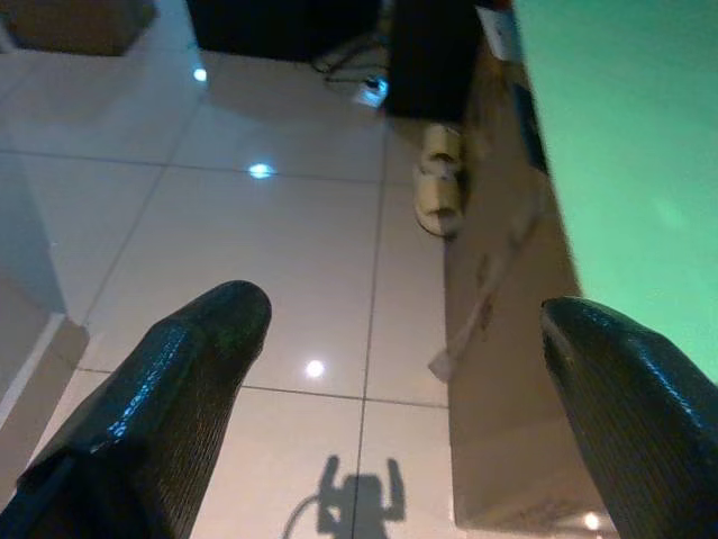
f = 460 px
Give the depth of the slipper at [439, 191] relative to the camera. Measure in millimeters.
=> about 998mm
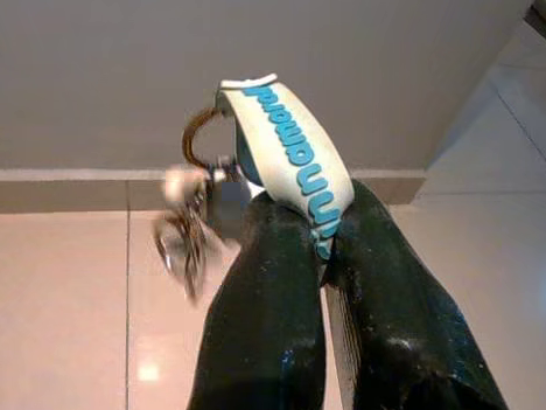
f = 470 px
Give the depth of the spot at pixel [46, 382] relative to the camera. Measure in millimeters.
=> about 721mm
